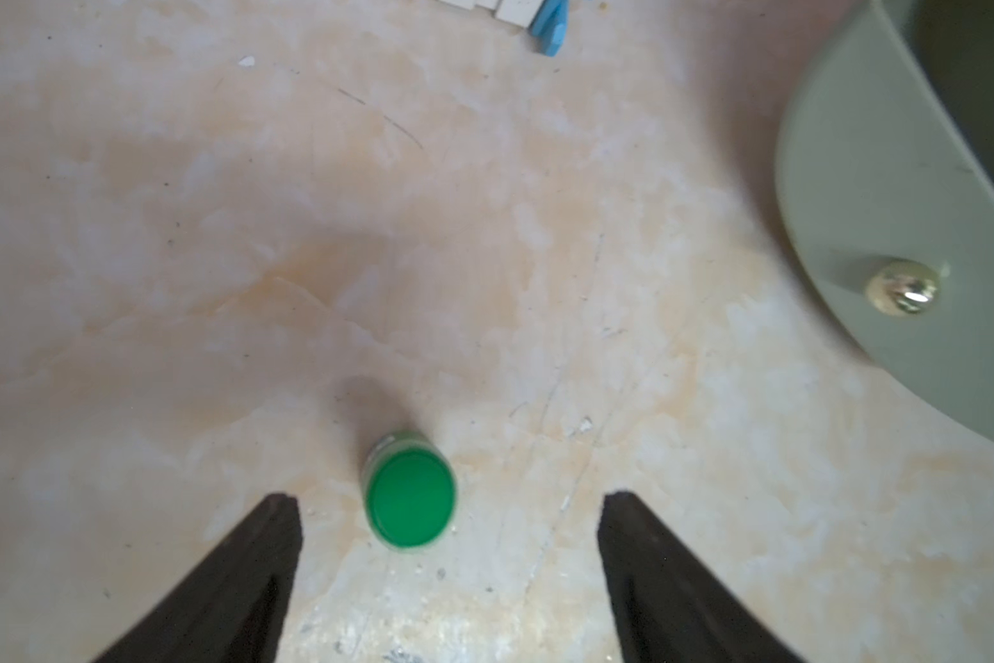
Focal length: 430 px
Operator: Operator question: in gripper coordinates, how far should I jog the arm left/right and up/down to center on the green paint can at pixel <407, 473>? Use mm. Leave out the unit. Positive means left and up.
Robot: [+13, -38]
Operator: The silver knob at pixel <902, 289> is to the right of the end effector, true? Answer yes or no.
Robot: yes
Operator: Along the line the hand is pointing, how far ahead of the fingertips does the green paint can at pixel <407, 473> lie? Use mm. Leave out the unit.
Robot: 43
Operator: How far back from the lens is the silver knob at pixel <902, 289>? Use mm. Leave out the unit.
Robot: 186
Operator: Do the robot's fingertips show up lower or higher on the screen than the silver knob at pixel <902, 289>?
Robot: lower
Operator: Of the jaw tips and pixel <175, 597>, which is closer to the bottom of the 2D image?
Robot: pixel <175, 597>
